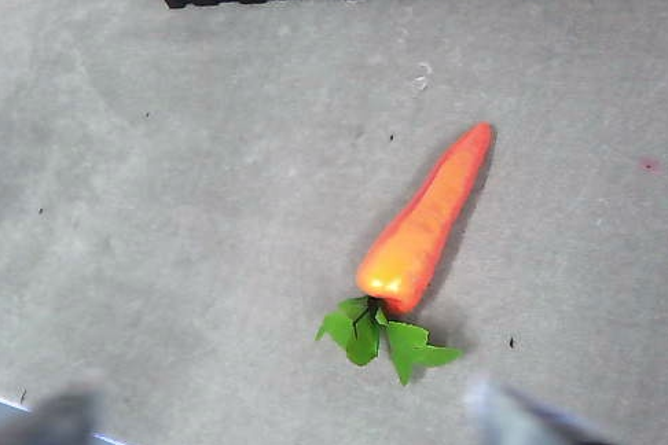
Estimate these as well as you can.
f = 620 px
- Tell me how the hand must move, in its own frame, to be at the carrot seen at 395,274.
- Move 62 mm to the right, 60 mm down and 224 mm forward.
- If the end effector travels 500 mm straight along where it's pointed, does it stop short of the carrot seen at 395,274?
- no
